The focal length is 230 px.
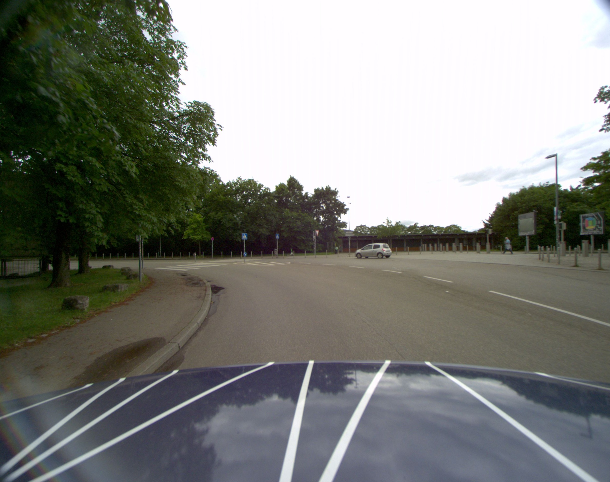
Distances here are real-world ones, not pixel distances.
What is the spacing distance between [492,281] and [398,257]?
554 inches

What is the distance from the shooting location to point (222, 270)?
1756 cm

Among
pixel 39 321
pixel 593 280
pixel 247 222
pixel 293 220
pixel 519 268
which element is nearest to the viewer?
pixel 39 321

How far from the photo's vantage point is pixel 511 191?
3937cm

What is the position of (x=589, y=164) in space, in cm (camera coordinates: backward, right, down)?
(-2097, 2724, -732)

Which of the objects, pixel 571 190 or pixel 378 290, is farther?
pixel 571 190

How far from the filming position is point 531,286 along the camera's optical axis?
273 inches

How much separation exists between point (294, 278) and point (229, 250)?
3671cm

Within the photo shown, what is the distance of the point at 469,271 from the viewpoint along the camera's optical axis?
10.6 m

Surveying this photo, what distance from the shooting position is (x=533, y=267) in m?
11.3

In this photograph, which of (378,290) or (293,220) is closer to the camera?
(378,290)

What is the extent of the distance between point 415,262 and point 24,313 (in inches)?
708

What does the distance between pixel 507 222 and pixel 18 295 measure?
53.6 meters

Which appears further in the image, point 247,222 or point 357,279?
point 247,222

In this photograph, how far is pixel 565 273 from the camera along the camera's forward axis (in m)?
9.04

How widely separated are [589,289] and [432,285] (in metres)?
4.04

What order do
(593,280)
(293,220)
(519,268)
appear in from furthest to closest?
(293,220), (519,268), (593,280)

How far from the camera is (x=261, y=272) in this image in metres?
15.5

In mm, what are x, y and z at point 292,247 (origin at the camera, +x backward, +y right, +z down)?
(-39754, -2177, 1146)

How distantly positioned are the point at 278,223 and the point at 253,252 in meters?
10.0

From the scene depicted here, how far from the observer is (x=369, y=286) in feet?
27.8

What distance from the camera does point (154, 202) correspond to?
10202mm

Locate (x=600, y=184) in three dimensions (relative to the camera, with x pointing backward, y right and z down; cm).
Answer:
(-1972, 2674, -507)
